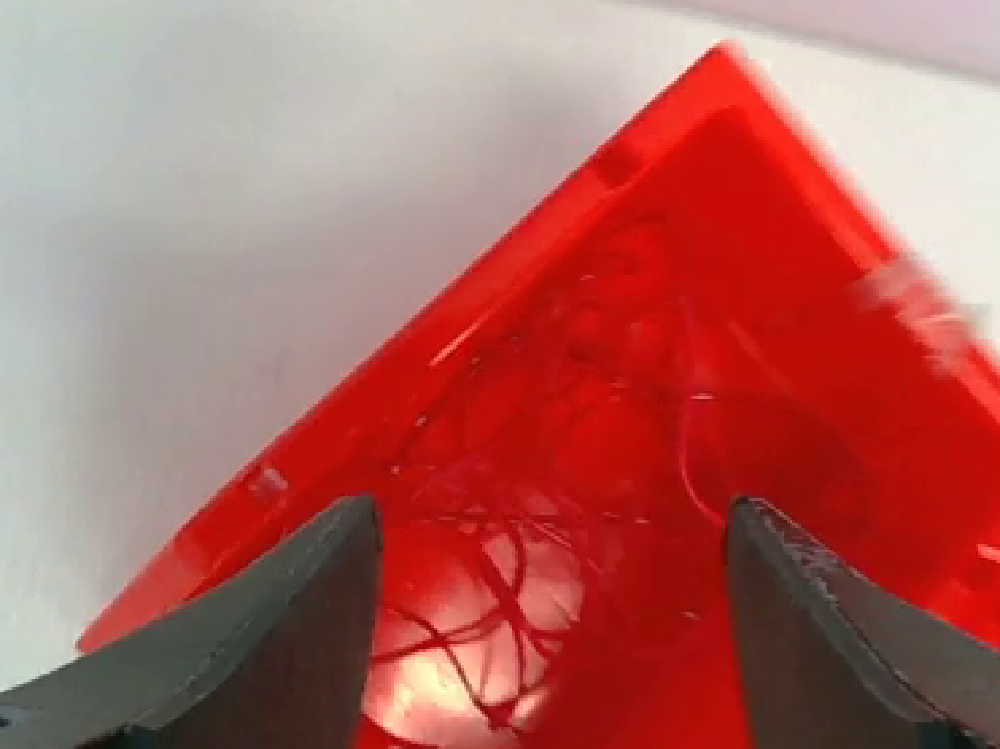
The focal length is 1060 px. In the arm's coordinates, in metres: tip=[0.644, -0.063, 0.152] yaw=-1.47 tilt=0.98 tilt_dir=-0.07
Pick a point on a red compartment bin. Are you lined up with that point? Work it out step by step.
Red compartment bin: at (702, 330)
Where the gripper would land if it went straight down: (433, 516)
Error right in the picture ~ 0.069 m
Error up in the picture ~ 0.048 m
Picture right, in the arm's axes = (cos(yaw), sin(yaw)) = (cos(-1.47), sin(-1.47)) = (0.101, -0.995)
Picture up, in the arm's axes = (-sin(yaw), cos(yaw)) = (0.995, 0.101)
Move = error right * picture right + error up * picture up = 0.069 * (0.101, -0.995) + 0.048 * (0.995, 0.101) = (0.055, -0.064) m
Goal = tip + move = (0.644, -0.063) + (0.055, -0.064) = (0.699, -0.127) m
Length of the move = sqrt(0.055**2 + (-0.064)**2) = 0.084 m
Lined up (within 0.02 m)? 0.084 >= 0.02, so no
